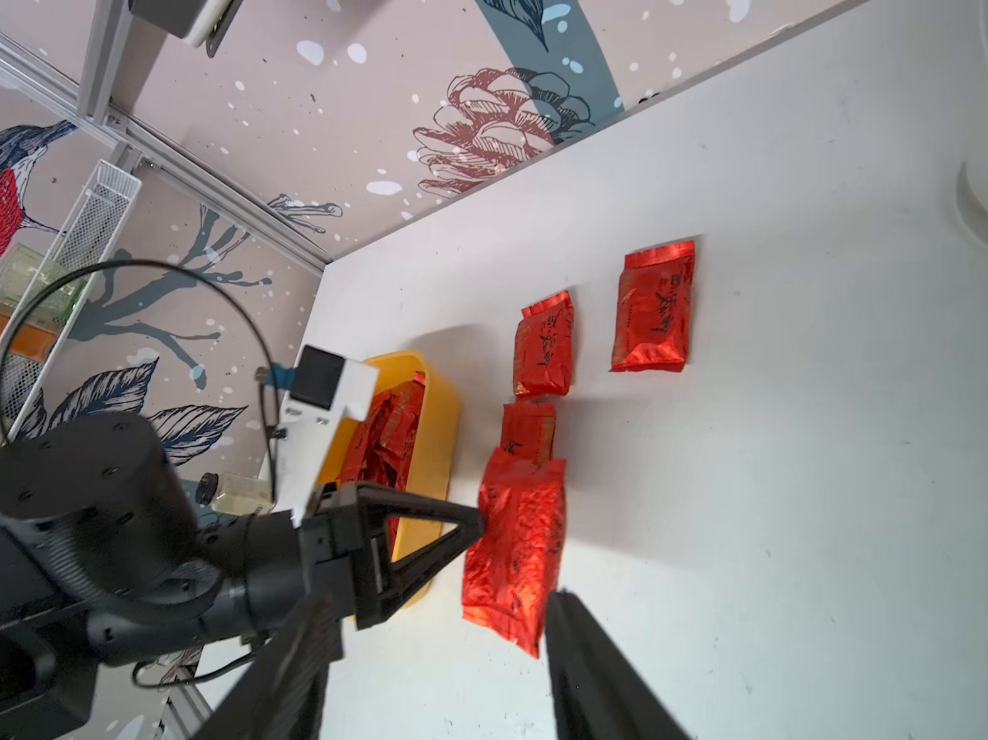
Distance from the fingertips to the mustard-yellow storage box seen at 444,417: 331 mm.
